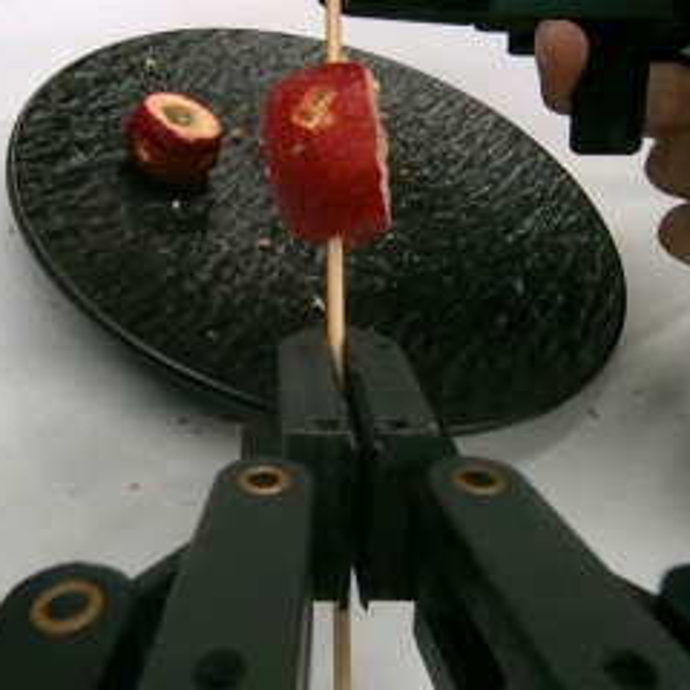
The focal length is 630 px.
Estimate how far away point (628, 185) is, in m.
0.304
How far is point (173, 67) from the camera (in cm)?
24.7
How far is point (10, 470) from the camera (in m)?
0.146
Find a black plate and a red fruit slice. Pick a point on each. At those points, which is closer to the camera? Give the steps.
Black plate: pixel (467, 288), depth ~ 20.7 cm
Red fruit slice: pixel (323, 150), depth ~ 8.3 cm
Depths: 8.3 < 20.7
Answer: red fruit slice
